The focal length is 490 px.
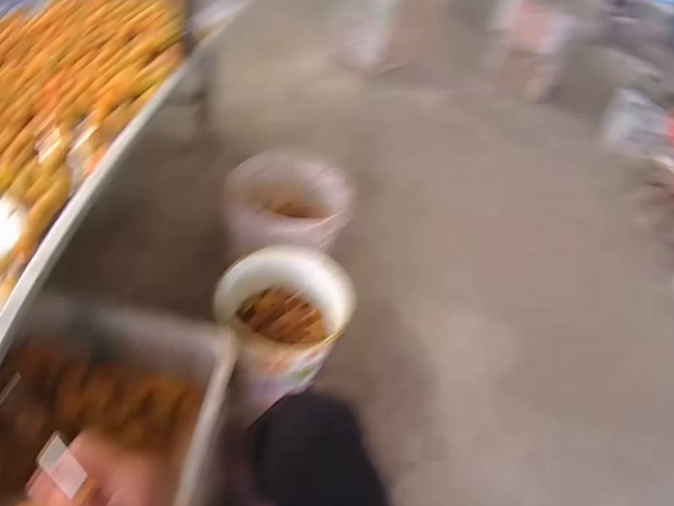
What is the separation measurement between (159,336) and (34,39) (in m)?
0.914

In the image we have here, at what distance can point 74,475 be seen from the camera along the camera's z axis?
0.775 feet

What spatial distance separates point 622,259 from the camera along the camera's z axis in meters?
1.576

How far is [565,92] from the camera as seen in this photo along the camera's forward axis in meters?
2.356

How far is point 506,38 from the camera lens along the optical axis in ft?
7.950

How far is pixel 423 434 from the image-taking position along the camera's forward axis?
953 millimetres

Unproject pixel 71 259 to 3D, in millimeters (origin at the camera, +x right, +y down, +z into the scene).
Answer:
(-658, -2, 1102)

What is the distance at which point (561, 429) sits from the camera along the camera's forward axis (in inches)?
40.78

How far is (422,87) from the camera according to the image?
2.138 metres

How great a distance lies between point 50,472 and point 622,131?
2502 millimetres

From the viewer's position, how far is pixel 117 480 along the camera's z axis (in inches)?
10.28

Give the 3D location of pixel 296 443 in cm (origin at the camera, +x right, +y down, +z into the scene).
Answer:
(-4.1, 19.4, 47.7)

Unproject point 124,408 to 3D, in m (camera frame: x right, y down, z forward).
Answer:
(-0.346, 0.243, 0.715)

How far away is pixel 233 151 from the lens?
59.73 inches
